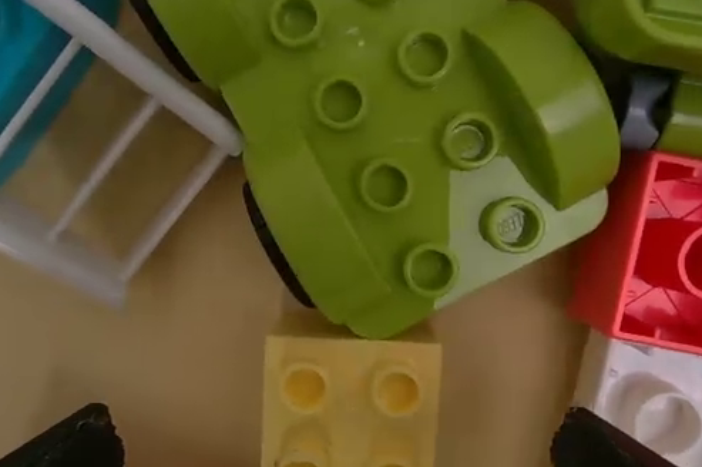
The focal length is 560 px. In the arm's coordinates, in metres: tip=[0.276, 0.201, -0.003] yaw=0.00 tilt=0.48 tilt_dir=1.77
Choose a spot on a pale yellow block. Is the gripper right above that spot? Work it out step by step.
Pale yellow block: at (349, 440)
Where the gripper would land: (338, 422)
Error right in the picture ≈ 0.002 m
Error up in the picture ≈ -0.003 m
Picture right, in the arm's axes = (cos(yaw), sin(yaw)) = (cos(0.00), sin(0.00)) = (1.000, 0.000)
Picture up, in the arm's axes = (-sin(yaw), cos(yaw)) = (0.000, 1.000)
Move = error right × picture right + error up × picture up = 0.002 × (1.000, 0.000) + (-0.003) × (0.000, 1.000) = (0.002, -0.003) m
Target = tip + move = (0.276, 0.201) + (0.002, -0.003) = (0.278, 0.198) m
Length of the move = √(0.002² + (-0.003)²) = 0.004 m
Lined up (within 0.02 m)? 0.004 < 0.02, so yes
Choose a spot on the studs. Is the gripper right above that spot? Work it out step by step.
Studs: at (395, 390)
Where the gripper would land: (338, 422)
Error right in the picture ≈ 0.010 m
Error up in the picture ≈ 0.006 m
Picture right, in the arm's axes = (cos(yaw), sin(yaw)) = (cos(0.00), sin(0.00)) = (1.000, 0.000)
Picture up, in the arm's axes = (-sin(yaw), cos(yaw)) = (0.000, 1.000)
Move = error right × picture right + error up × picture up = 0.010 × (1.000, 0.000) + 0.006 × (0.000, 1.000) = (0.010, 0.006) m
Target = tip + move = (0.276, 0.201) + (0.010, 0.006) = (0.286, 0.207) m
Length of the move = √(0.010² + 0.006²) = 0.012 m
Lined up (within 0.02 m)? 0.012 < 0.02, so yes
